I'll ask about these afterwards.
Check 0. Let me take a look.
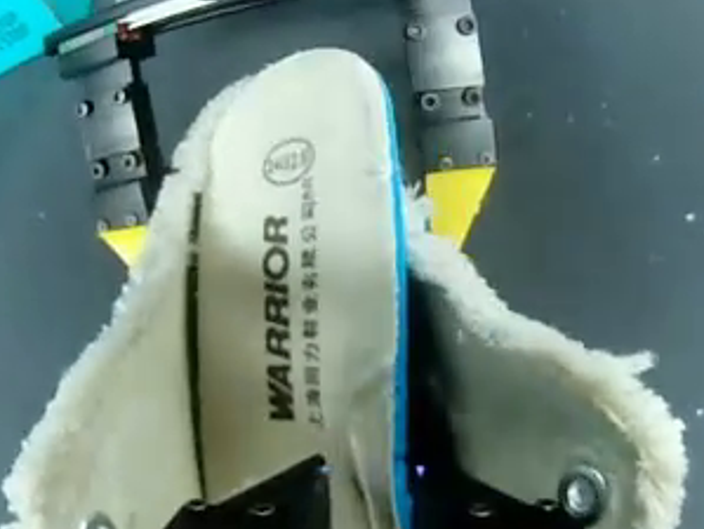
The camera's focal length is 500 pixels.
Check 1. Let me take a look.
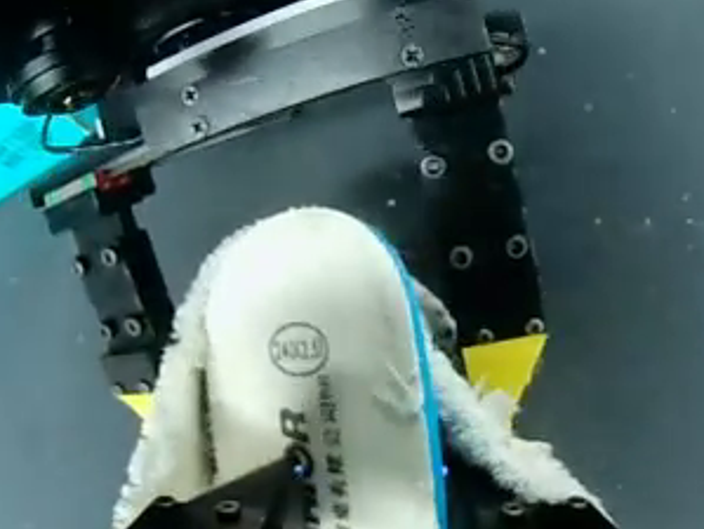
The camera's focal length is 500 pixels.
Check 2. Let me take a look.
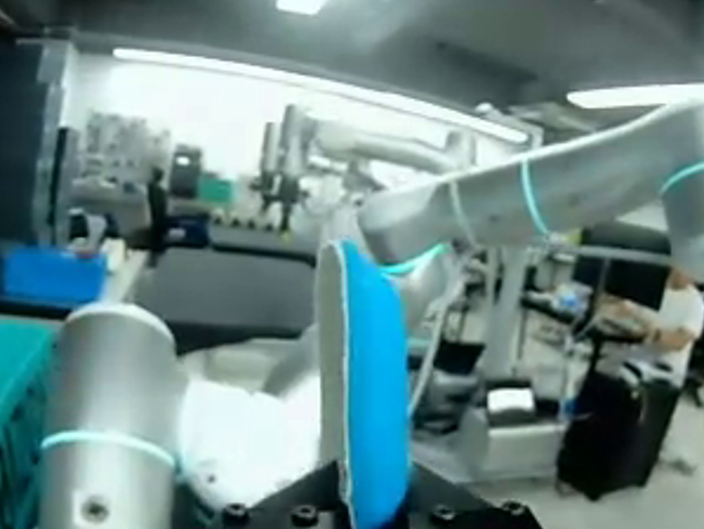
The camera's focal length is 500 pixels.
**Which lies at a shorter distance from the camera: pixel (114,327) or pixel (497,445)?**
Pixel (114,327)

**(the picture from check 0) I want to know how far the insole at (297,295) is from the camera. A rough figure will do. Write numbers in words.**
One hundred thirteen millimetres

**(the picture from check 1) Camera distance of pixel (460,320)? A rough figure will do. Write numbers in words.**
One hundred six millimetres

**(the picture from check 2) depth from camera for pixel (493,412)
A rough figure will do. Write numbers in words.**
One thousand eight hundred ninety-nine millimetres

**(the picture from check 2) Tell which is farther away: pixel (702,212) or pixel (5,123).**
Pixel (5,123)

